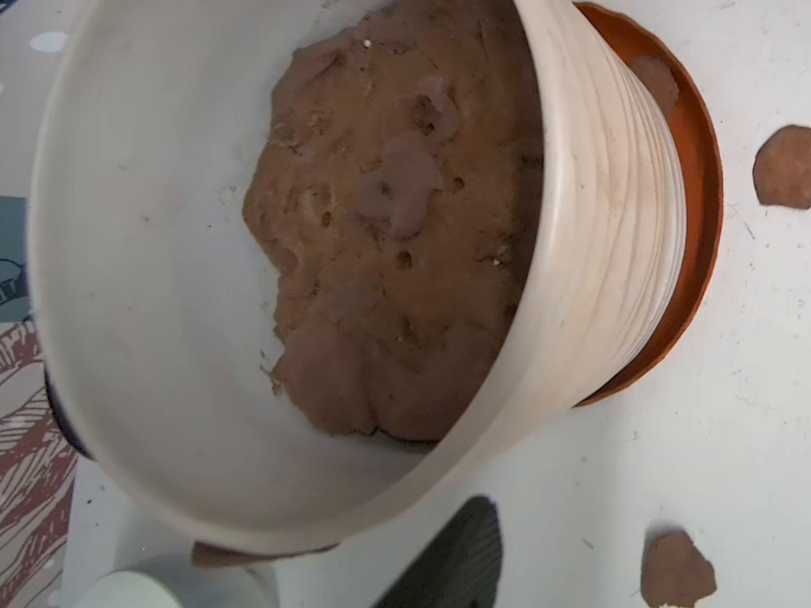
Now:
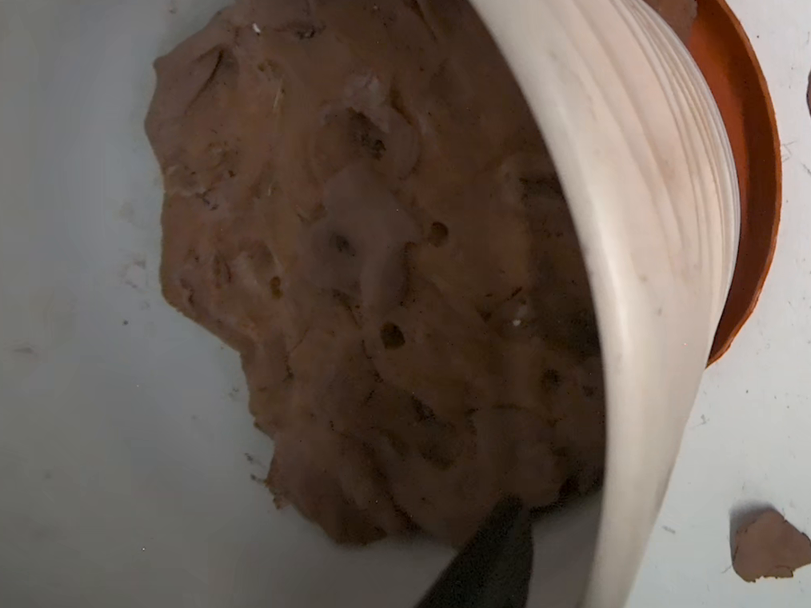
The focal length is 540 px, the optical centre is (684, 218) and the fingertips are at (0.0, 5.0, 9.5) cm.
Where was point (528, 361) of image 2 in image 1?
[498, 292]
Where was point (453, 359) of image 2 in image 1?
[443, 282]
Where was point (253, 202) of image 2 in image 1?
[329, 155]
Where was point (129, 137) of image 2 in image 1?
[257, 98]
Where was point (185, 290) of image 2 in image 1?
[260, 210]
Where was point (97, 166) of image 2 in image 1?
[229, 114]
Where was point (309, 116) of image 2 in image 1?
[388, 100]
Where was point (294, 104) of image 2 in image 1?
[379, 93]
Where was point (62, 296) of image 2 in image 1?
[176, 194]
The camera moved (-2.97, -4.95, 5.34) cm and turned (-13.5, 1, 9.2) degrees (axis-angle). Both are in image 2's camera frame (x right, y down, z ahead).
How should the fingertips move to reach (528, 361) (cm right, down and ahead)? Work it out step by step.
Match in image 1: (498, 292)
Lens distortion: small
Without the rotation = (498, 292) rotated by (13.5, -1, -9.2) degrees = (493, 194)
Disparity in y = 194 - 361 = -167 px
Pixels from centre = 194 - 218 = -24 px
Depth = (focal length * move down - pixels from centre * move ahead) / disparity = (540 * (-4.95) - (-24) * 5.34) / (-167) = (-2673 - (-128.16)) / (-167) = -2544.84 / (-167) = 15.2 cm
Right of the camera ~ -4.4 cm
Down from the camera ~ 3.8 cm
From the fingertips = (right, down, depth) - fingertips = (-4.4, 3.8, 15.2) - (0.0, 5.0, 9.5) = (-4.4, -1.2, 5.7) cm
Between the fingers? no
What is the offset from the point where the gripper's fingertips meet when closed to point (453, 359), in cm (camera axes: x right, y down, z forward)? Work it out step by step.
Match in image 1: (443, 282)
Lens distortion: small
Without the rotation = (443, 282) rotated by (13.5, -1, -9.2) degrees = (437, 193)
Disparity in y = 193 - 359 = -166 px
Pixels from centre = 193 - 218 = -25 px
Depth = (focal length * move down - pixels from centre * move ahead) / disparity = (540 * (-4.95) - (-25) * 5.34) / (-166) = (-2673 - (-133.5)) / (-166) = -2539.5 / (-166) = 15.3 cm
Right of the camera ~ -6.6 cm
Down from the camera ~ 3.8 cm
From the fingertips = (right, down, depth) - fingertips = (-6.6, 3.8, 15.3) - (0.0, 5.0, 9.5) = (-6.6, -1.2, 5.8) cm
Between the fingers? no
